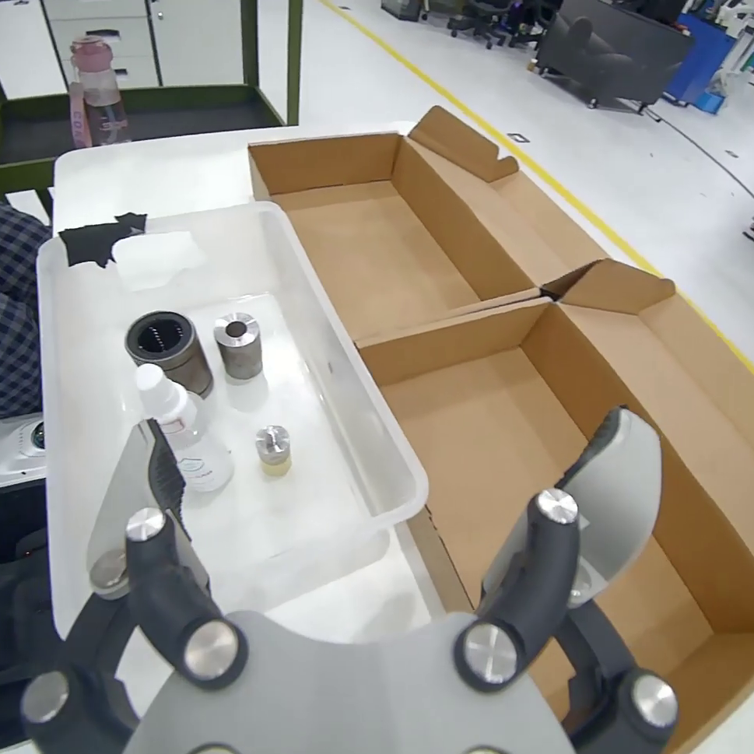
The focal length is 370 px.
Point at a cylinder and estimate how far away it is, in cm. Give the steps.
Pixel: (240, 347)
Edges: (230, 314), (252, 378)
Size in pixels = sqrt((252 - 230)^2 + (378 - 314)^2) = 68 px
Actual size: about 6.1 cm
Depth = focal length * actual size / size in pixels = 370 * 6.1 / 68 = 33.2 cm
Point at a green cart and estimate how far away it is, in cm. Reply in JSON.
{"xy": [184, 98], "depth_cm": 96.5}
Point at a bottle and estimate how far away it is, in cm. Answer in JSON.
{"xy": [181, 435], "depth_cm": 22.3}
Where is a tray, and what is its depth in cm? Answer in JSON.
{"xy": [341, 343], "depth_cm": 26.5}
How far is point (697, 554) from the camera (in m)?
0.284
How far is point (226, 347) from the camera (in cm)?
31.0
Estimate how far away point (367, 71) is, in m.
2.456
